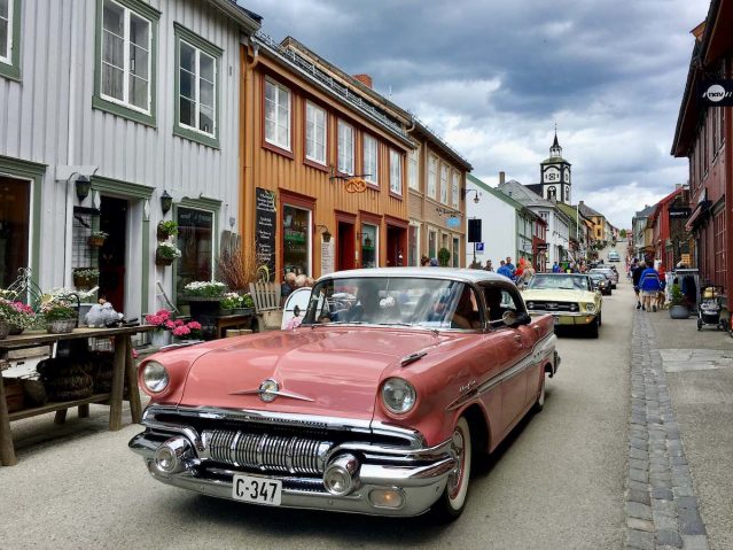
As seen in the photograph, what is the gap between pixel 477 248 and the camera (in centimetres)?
2855

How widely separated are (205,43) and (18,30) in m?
4.02

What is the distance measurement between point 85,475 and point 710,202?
17.8 meters

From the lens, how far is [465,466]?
12.8 ft

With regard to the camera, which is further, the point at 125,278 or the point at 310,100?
the point at 310,100

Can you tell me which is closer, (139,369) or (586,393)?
(139,369)

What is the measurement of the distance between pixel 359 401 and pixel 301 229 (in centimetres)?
1187

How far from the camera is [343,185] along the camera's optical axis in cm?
1702

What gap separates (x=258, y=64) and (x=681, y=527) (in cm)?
1169

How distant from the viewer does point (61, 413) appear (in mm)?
6083

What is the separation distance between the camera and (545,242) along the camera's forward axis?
63.1m

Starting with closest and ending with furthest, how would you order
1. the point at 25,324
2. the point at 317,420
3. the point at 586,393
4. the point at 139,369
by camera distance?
the point at 317,420
the point at 139,369
the point at 25,324
the point at 586,393

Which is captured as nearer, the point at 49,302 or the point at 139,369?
the point at 139,369

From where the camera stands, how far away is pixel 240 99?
12.6m

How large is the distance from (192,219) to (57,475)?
23.6 ft

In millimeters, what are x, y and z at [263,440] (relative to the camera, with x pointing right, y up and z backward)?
(-539, -862, -3402)

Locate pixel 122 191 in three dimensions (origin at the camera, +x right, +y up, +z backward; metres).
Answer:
(-3.60, 1.23, -9.61)

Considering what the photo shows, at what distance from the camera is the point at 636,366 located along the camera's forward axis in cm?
964

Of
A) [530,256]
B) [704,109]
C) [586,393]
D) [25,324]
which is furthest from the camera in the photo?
[530,256]

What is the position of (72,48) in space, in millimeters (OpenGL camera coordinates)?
(-3939, 3031, -8739)

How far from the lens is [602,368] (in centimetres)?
966

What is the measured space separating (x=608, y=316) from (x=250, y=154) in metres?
12.5

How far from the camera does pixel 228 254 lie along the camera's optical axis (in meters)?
12.0
